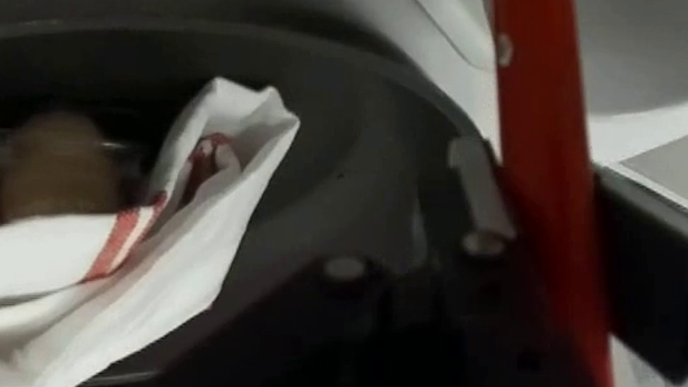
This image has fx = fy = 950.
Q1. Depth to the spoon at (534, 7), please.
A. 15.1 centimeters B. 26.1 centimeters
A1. A

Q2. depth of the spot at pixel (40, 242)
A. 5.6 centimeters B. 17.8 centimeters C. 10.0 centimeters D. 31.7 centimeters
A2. D

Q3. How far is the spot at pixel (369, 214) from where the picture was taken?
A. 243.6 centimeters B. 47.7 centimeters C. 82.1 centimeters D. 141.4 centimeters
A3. B

